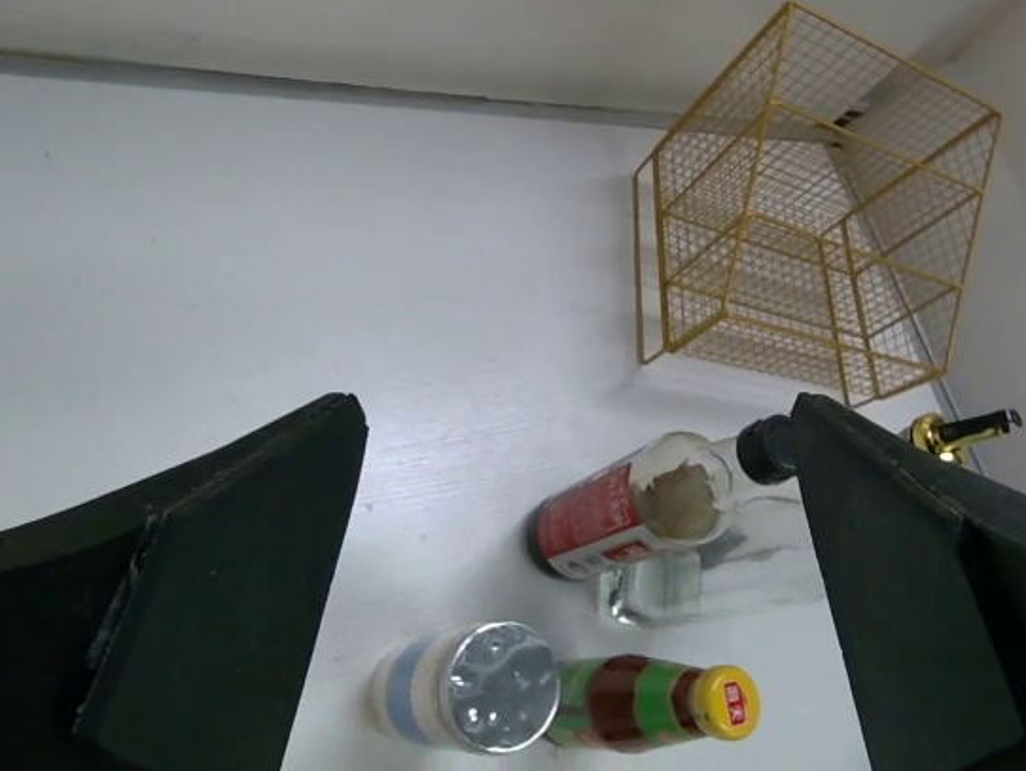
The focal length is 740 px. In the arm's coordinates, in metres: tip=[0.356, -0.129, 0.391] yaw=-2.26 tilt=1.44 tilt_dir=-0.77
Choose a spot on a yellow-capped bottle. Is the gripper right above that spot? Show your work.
Yellow-capped bottle: pixel (657, 701)
Spot straight below the gripper: (291, 636)
Error right in the image ≈ 0.165 m
Error up in the image ≈ -0.037 m
Image right, in the arm's axes = (cos(yaw), sin(yaw)) = (cos(-2.26), sin(-2.26)) = (-0.636, -0.772)
Image up, in the arm's axes = (-sin(yaw), cos(yaw)) = (0.772, -0.636)
Move = error right × image right + error up × image up = 0.165 × (-0.636, -0.772) + (-0.037) × (0.772, -0.636) = (-0.134, -0.104) m
Target = tip + move = (0.356, -0.129) + (-0.134, -0.104) = (0.222, -0.233) m
Distance to move = √((-0.134)² + (-0.104)²) = 0.170 m
Lined up (within 0.02 m)? 0.170 ≥ 0.02, so no
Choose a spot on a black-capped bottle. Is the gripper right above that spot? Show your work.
Black-capped bottle: pixel (629, 516)
Spot straight below the gripper: (291, 636)
Error right in the image ≈ 0.150 m
Error up in the image ≈ 0.057 m
Image right, in the arm's axes = (cos(yaw), sin(yaw)) = (cos(-2.26), sin(-2.26)) = (-0.636, -0.772)
Image up, in the arm's axes = (-sin(yaw), cos(yaw)) = (0.772, -0.636)
Move = error right × image right + error up × image up = 0.150 × (-0.636, -0.772) + 0.057 × (0.772, -0.636) = (-0.051, -0.152) m
Target = tip + move = (0.356, -0.129) + (-0.051, -0.152) = (0.305, -0.281) m
Distance to move = √((-0.051)² + (-0.152)²) = 0.160 m
Lined up (within 0.02 m)? 0.160 ≥ 0.02, so no
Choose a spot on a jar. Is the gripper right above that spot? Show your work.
Jar: pixel (468, 696)
Spot straight below the gripper: (291, 636)
Error right in the image ≈ 0.062 m
Error up in the image ≈ -0.038 m
Image right, in the arm's axes = (cos(yaw), sin(yaw)) = (cos(-2.26), sin(-2.26)) = (-0.636, -0.772)
Image up, in the arm's axes = (-sin(yaw), cos(yaw)) = (0.772, -0.636)
Move = error right × image right + error up × image up = 0.062 × (-0.636, -0.772) + (-0.038) × (0.772, -0.636) = (-0.069, -0.024) m
Target = tip + move = (0.356, -0.129) + (-0.069, -0.024) = (0.287, -0.153) m
Distance to move = √((-0.069)² + (-0.024)²) = 0.073 m
Lined up (within 0.02 m)? 0.073 ≥ 0.02, so no
